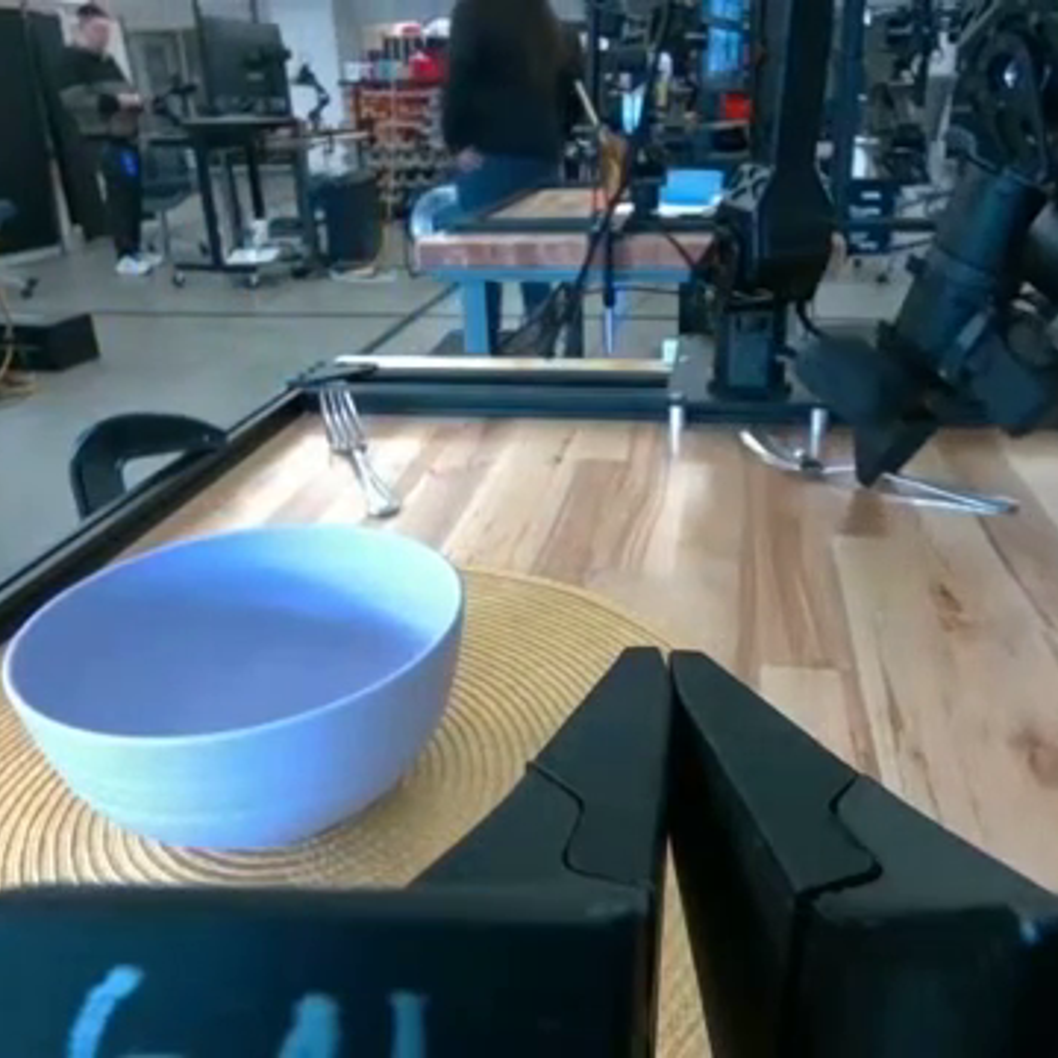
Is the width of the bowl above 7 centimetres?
yes
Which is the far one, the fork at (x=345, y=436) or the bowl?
It's the fork.
